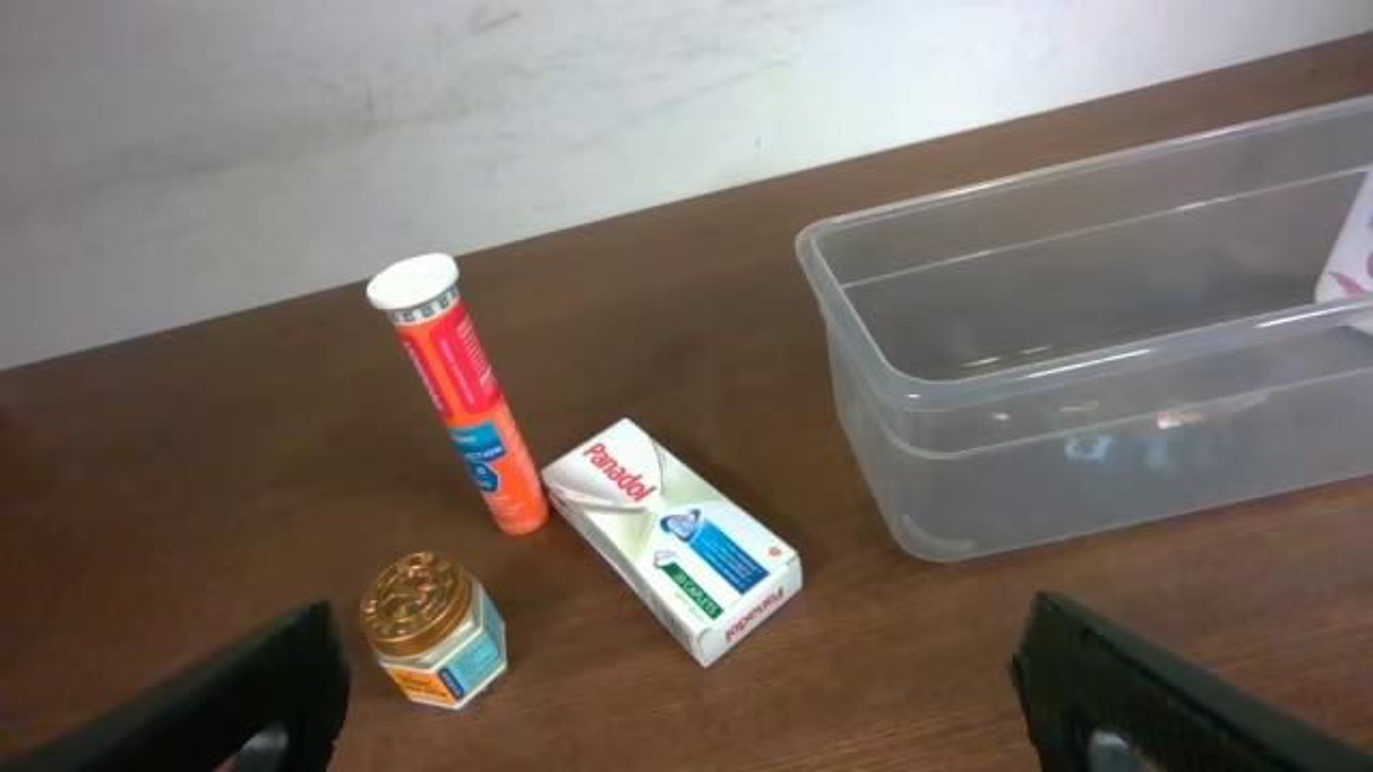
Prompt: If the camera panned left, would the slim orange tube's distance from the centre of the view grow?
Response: No

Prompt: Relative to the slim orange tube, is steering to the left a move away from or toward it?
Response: Toward

